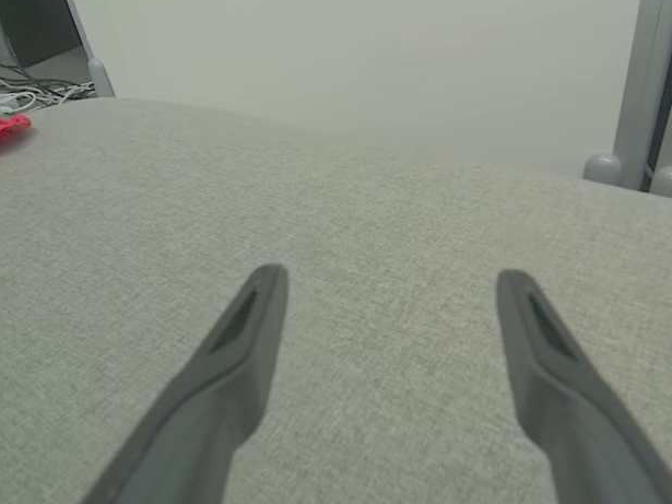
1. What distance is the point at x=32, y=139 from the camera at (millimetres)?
439 millimeters
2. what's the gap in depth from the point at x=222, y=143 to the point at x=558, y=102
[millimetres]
164 millimeters
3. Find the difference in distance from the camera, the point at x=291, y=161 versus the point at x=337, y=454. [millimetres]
188 millimeters
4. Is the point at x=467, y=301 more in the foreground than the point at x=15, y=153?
Yep
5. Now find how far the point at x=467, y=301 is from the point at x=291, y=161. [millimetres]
180 millimeters
